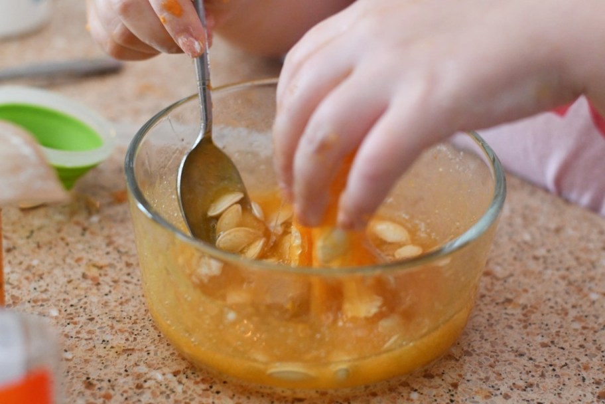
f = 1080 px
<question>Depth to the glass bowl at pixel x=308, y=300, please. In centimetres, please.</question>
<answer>Roughly 38.3 centimetres from the viewpoint.</answer>
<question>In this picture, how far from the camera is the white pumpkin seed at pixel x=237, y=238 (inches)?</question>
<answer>Looks like 17.7 inches.</answer>
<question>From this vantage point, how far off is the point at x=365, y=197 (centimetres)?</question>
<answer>Looks like 34.9 centimetres.</answer>
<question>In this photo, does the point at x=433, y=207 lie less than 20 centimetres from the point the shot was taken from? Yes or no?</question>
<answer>No</answer>
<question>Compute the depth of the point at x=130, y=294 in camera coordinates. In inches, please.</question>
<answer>18.3 inches.</answer>
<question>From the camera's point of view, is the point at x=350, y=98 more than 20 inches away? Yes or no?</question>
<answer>No</answer>
